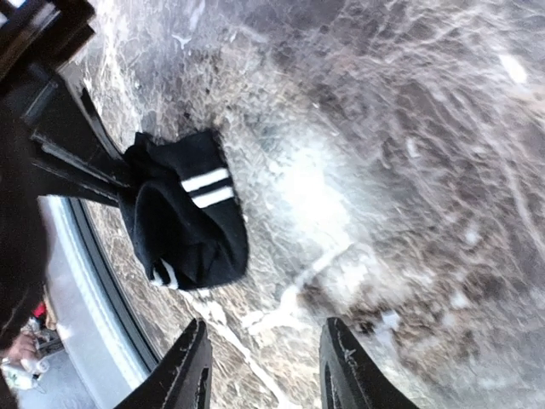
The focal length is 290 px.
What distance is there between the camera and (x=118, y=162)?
0.402 feet

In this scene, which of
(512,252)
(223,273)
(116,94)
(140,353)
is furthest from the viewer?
(140,353)

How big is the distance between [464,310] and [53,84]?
0.502 ft

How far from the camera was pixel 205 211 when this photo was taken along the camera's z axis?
0.13 metres

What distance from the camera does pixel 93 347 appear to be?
0.32 meters

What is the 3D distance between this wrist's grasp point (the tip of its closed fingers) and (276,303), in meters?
0.03

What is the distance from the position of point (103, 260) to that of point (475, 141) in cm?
26.9

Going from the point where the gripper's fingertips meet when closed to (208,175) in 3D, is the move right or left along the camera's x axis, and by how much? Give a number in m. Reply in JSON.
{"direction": "left", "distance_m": 0.025}

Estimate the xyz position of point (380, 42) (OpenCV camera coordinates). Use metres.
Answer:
(0.036, -0.051, 0.077)

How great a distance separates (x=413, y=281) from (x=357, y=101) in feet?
0.20

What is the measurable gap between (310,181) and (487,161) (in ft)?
0.19

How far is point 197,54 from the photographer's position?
12.4cm

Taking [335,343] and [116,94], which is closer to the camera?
[335,343]

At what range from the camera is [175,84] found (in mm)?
136

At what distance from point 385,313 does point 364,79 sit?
7.8 cm

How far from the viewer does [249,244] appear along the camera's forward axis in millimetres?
121

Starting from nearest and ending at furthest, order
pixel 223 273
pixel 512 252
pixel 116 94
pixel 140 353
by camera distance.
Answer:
pixel 512 252 < pixel 223 273 < pixel 116 94 < pixel 140 353

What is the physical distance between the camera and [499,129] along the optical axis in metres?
0.06

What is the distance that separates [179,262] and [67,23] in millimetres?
110

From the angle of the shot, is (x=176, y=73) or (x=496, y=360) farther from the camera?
(x=176, y=73)

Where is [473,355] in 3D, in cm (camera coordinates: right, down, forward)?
(7.0, 5.1, 7.1)

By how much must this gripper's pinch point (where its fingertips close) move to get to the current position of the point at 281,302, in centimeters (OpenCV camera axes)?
(0.7, -1.1, 2.3)

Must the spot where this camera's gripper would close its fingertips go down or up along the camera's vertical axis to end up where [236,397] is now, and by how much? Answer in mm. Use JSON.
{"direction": "down", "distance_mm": 64}

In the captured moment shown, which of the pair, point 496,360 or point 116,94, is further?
point 116,94

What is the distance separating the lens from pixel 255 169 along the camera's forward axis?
0.373ft

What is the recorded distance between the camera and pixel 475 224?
69 millimetres

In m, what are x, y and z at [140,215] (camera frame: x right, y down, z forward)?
(-0.056, 0.005, 0.125)
